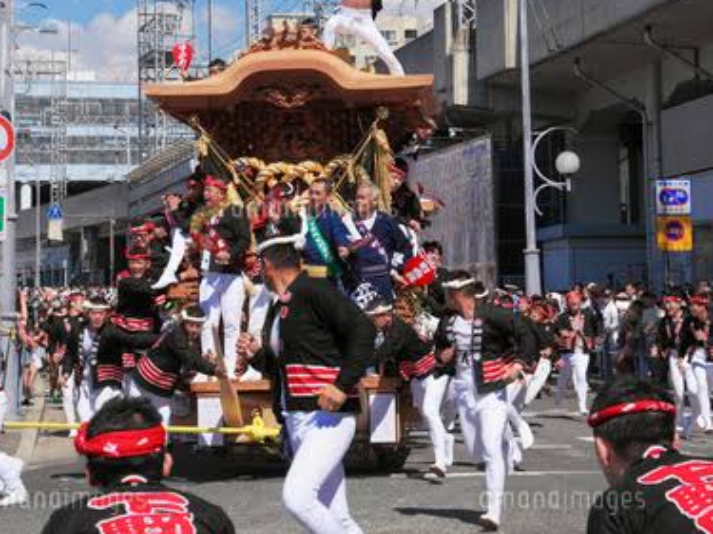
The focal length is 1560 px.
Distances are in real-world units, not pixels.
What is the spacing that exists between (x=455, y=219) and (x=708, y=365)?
1905cm

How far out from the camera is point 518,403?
16.0 m

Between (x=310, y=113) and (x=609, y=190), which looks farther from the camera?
(x=609, y=190)

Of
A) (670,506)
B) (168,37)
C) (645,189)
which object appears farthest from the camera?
(168,37)

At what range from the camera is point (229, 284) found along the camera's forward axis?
1375 centimetres

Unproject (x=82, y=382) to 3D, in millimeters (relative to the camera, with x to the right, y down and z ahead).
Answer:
(-3396, 1439, 19364)

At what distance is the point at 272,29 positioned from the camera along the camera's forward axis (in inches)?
599

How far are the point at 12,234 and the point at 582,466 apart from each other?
8.16 meters

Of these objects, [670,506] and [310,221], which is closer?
[670,506]

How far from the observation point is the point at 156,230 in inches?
596

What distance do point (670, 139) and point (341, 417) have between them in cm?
2737

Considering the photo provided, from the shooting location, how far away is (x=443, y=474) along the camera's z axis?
13.9 meters

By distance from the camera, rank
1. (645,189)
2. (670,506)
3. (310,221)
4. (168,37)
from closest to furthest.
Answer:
(670,506)
(310,221)
(645,189)
(168,37)

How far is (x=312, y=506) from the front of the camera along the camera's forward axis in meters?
7.90

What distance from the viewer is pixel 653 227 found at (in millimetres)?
35351

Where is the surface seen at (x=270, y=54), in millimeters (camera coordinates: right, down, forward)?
(-820, -2041, 14912)

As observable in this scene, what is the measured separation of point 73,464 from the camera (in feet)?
52.9

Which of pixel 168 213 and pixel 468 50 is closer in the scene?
pixel 168 213

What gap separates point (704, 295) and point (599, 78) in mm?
18867

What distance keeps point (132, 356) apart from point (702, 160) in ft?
66.8

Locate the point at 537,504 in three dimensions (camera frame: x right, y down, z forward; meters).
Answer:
(1.38, 1.82, 12.12)

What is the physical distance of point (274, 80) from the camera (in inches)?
592

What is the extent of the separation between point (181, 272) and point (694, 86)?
73.8 ft
